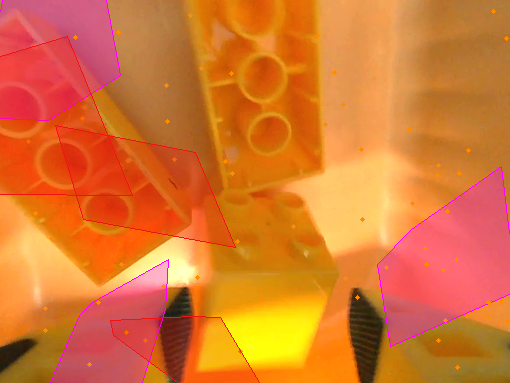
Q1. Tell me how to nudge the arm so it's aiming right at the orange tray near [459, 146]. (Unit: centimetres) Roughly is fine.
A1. Correction is 6 centimeters right and 3 centimeters up.

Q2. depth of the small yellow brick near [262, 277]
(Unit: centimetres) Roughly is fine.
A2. Depth: 8 centimeters.

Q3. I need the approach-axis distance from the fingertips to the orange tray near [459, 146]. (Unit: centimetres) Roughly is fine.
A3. 3 centimeters.

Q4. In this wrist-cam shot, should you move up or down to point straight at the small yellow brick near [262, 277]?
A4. In the picture, up.

